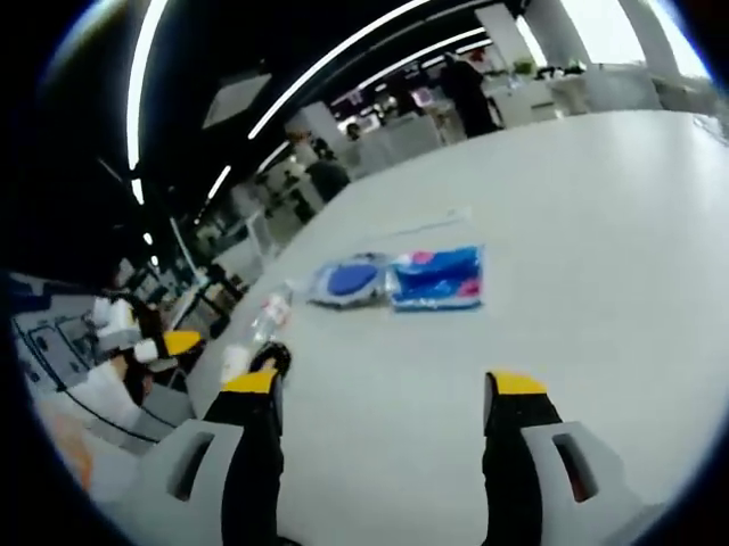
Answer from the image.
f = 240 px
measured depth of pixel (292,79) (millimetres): 3109
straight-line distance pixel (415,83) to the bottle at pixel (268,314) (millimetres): 3325
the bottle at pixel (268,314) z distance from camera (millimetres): 439
